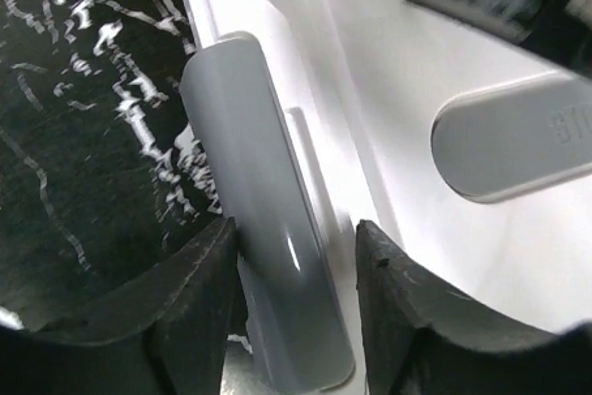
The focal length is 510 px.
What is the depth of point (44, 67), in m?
0.285
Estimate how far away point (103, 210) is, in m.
0.278
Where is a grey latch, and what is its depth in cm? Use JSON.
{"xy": [296, 331], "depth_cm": 13.8}
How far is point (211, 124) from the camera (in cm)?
14.6
